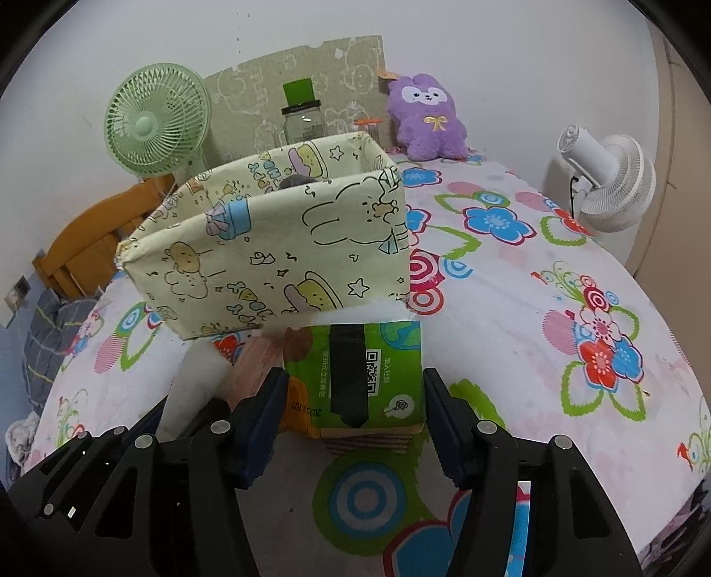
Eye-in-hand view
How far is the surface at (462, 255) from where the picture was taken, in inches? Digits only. 8.7
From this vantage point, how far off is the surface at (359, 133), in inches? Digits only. 9.0
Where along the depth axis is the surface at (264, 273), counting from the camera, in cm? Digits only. 15.9
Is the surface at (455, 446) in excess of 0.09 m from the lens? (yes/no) no
